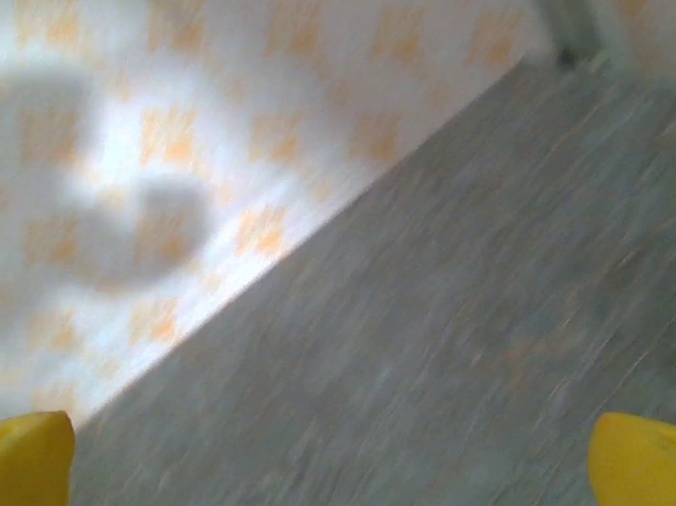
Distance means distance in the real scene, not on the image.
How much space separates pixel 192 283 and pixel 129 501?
19.8 centimetres

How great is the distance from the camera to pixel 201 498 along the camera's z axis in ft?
1.163

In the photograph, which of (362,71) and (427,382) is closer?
(427,382)

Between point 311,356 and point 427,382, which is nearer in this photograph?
point 427,382

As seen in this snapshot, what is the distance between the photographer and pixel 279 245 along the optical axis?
0.513 meters

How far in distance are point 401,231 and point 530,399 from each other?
0.194 m

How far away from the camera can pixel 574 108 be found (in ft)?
1.295

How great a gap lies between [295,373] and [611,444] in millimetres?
313

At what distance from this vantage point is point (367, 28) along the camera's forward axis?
1.448 ft

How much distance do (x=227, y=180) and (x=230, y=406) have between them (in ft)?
0.656

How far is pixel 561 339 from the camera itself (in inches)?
10.74

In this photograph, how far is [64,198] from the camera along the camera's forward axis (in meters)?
0.439

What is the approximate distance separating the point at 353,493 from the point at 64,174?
34.7cm

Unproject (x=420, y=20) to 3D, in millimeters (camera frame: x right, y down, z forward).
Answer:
(73, -207, 449)

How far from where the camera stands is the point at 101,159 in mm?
432

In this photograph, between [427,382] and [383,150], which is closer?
[427,382]

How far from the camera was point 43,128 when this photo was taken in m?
0.410

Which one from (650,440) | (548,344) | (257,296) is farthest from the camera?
(257,296)

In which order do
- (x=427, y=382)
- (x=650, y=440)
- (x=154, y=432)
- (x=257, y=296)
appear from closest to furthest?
1. (x=650, y=440)
2. (x=427, y=382)
3. (x=154, y=432)
4. (x=257, y=296)

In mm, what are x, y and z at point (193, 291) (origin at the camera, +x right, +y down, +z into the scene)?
(-145, 39, 511)

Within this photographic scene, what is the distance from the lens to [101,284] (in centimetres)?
48.3

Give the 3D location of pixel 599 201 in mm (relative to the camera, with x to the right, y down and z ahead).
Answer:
(163, -32, 319)

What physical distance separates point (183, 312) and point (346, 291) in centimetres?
19.6
